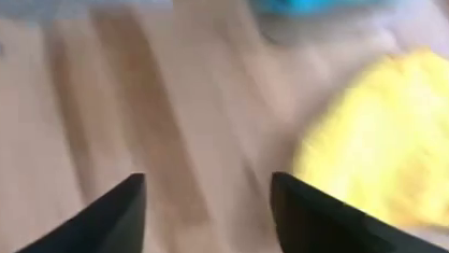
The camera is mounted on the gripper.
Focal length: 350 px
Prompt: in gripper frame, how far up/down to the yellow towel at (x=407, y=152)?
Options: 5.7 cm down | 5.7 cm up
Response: 5.7 cm down

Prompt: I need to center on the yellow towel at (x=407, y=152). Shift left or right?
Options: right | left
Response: right

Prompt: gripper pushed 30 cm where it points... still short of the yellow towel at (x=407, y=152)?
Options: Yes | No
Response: No

